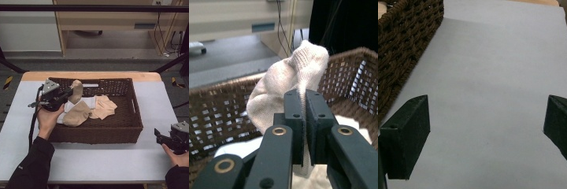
What's the distance to point (432, 61) from the camera position?
Answer:
22.5 cm
Please estimate how far point (522, 173) lies from point (396, 124).
Answer:
11.7 cm
What's the additional depth of point (456, 175) compared with point (396, 124)?
Answer:
7.3 cm
Is point (524, 24) set back farther from the camera than point (522, 173)? (yes/no)
Answer:
Yes
the camera and point (443, 144) less than 7 cm apart? (yes/no)
Answer:
No
Depth estimate for point (471, 101), please.
Answer:
18.8 cm
Compute the norm of the vector from point (471, 101) to point (432, 61).
Answer:
8.1 cm
how far apart point (443, 144) and point (524, 24)
Answer:
24.3 cm
